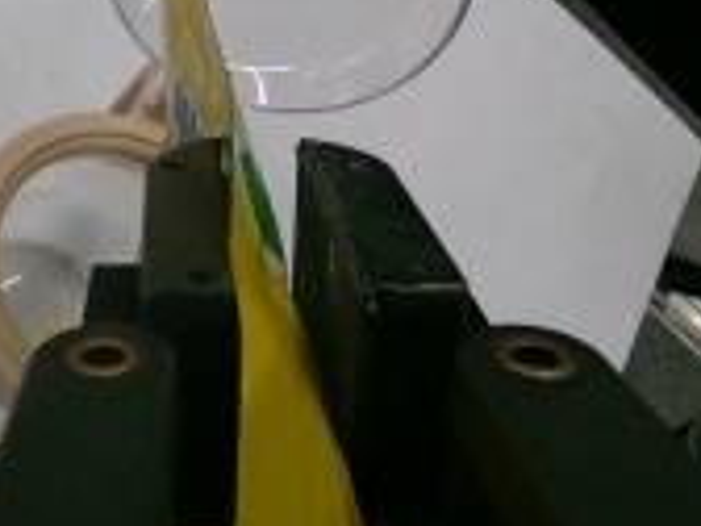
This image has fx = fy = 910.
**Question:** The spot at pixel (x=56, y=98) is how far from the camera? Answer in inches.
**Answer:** 12.3

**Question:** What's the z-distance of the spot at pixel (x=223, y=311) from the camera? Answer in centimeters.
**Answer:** 8.2

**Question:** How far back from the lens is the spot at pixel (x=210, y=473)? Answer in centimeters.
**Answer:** 8.4

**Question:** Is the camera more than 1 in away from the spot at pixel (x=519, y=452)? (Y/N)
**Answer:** Y

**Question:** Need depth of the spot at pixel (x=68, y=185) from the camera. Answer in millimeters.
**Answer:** 304

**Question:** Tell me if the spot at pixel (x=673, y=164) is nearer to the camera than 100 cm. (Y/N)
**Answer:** Y

